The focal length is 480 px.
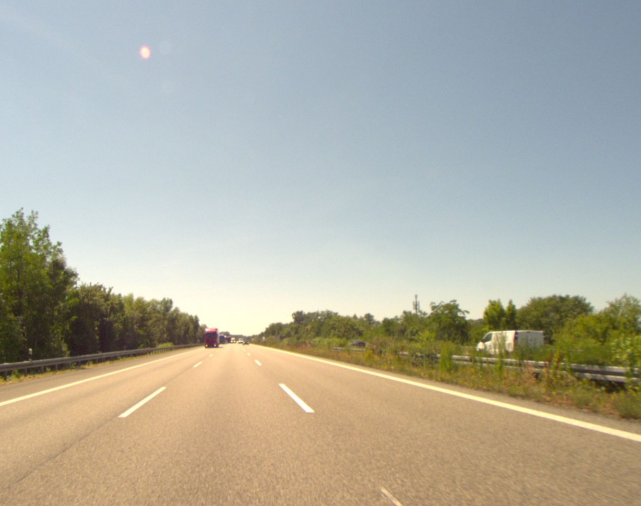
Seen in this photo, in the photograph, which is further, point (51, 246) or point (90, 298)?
point (90, 298)

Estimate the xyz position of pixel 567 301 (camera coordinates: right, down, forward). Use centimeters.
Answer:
(2447, 548, 5429)

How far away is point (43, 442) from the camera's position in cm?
686

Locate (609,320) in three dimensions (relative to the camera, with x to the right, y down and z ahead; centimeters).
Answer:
(2392, 624, 4545)

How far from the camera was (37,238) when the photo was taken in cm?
3206

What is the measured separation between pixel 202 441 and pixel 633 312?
45946 mm

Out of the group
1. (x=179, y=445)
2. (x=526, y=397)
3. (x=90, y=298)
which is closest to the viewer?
(x=179, y=445)

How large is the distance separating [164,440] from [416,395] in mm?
7402

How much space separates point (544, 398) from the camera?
11.1 metres

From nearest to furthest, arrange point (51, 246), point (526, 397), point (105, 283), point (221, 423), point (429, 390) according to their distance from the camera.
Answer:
point (221, 423), point (526, 397), point (429, 390), point (51, 246), point (105, 283)

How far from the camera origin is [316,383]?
16.0 m

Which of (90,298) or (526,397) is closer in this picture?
(526,397)

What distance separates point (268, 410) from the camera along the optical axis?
10.1 m

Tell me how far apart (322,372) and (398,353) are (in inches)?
180

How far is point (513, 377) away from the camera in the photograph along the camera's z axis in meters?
14.9

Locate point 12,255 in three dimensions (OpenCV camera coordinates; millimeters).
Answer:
(-17797, -52, 25147)

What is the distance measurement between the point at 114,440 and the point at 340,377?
38.3 feet

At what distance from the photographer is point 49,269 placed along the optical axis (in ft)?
91.2

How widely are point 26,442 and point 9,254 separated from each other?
23.4 metres

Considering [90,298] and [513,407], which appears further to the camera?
[90,298]

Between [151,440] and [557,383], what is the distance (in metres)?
9.15

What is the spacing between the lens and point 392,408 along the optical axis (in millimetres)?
10436

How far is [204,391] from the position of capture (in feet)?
45.6
